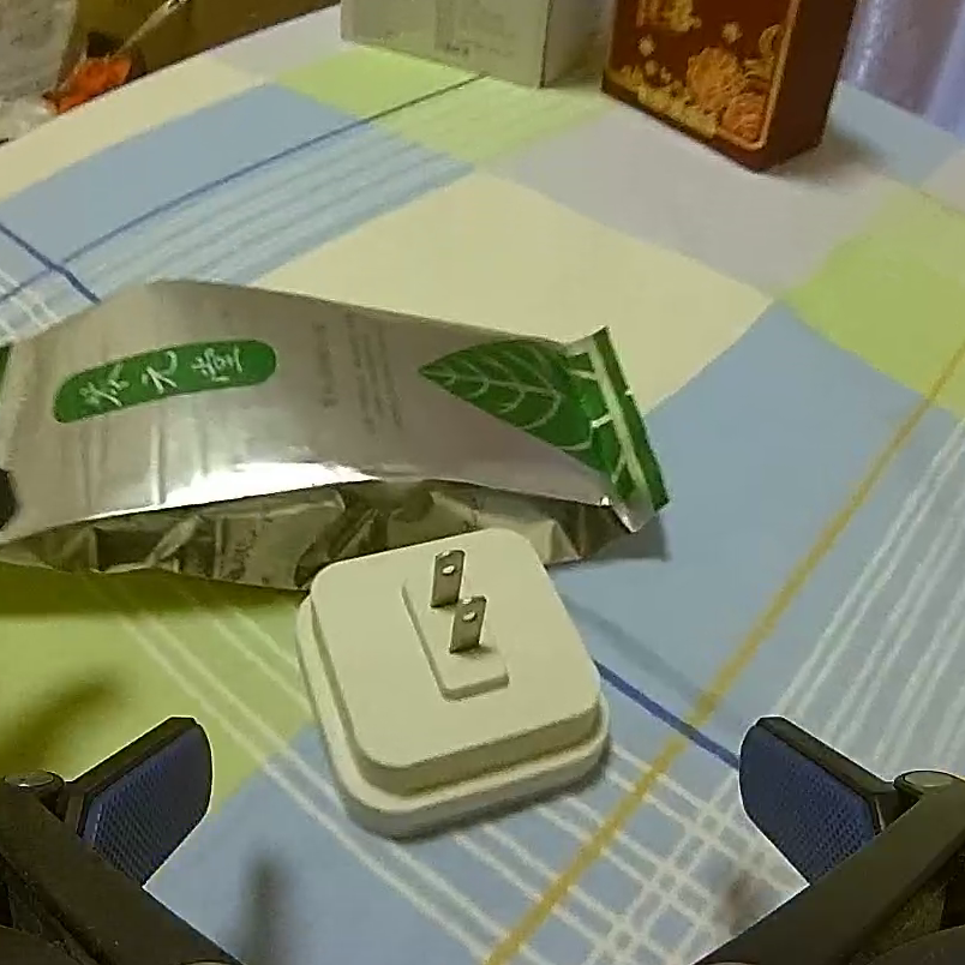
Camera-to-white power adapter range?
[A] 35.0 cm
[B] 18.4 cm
B

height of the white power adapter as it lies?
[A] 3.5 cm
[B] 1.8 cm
A

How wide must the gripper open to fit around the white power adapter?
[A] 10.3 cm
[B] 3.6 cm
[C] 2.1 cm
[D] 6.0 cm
D

